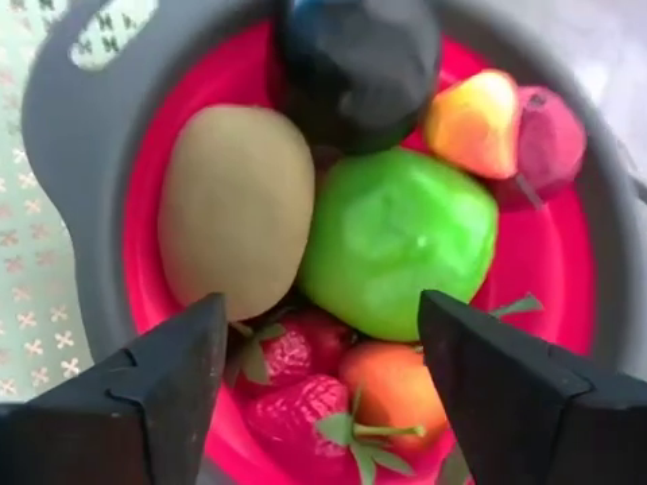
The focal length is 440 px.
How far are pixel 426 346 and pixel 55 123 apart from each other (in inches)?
4.30

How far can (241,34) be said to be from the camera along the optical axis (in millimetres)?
143

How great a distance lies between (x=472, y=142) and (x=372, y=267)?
51mm

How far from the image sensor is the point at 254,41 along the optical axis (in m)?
0.147

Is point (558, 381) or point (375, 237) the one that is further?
point (375, 237)

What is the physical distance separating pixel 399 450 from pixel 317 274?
63 millimetres

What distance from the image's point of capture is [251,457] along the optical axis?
13.2 centimetres

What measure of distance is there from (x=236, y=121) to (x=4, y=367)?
13.0cm

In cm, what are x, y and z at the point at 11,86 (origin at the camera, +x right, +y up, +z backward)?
(-13.2, 6.6, -17.5)

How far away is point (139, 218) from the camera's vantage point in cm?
12.5

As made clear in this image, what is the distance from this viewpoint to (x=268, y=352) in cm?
15.1

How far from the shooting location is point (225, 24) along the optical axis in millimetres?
136

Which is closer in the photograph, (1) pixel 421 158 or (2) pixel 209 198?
(2) pixel 209 198

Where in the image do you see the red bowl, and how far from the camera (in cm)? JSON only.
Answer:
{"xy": [564, 271], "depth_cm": 19.4}

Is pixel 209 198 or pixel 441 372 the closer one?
pixel 441 372

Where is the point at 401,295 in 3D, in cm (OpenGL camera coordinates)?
(2.6, -1.8, -15.0)

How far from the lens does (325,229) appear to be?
15.0 centimetres

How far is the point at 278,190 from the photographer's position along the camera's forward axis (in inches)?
5.16
